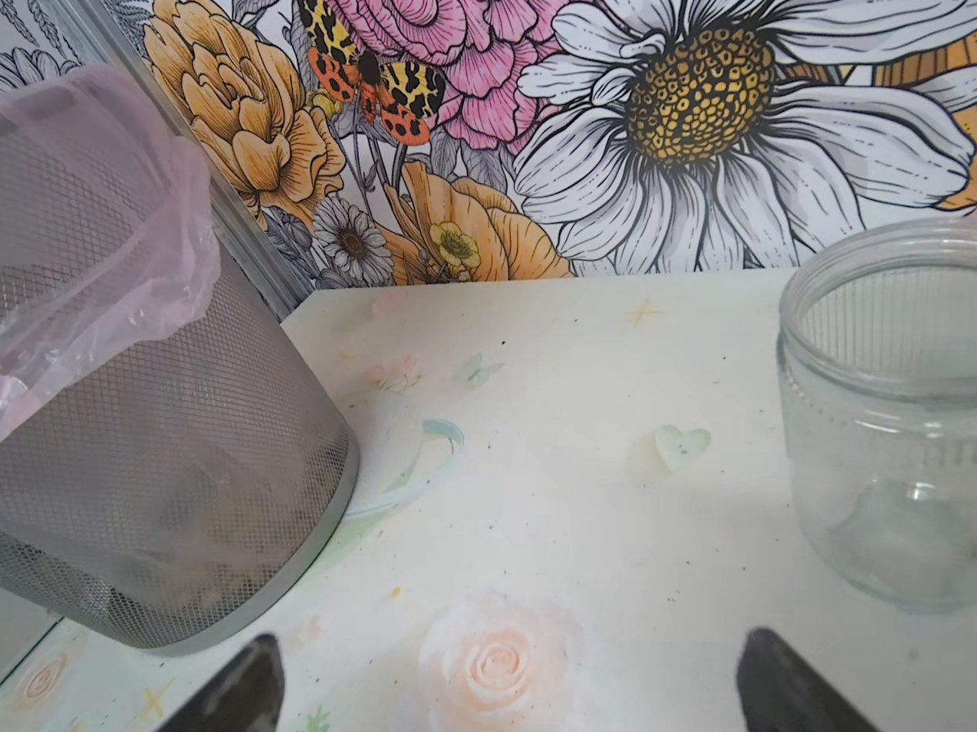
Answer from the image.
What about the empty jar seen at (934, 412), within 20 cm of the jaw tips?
Yes.
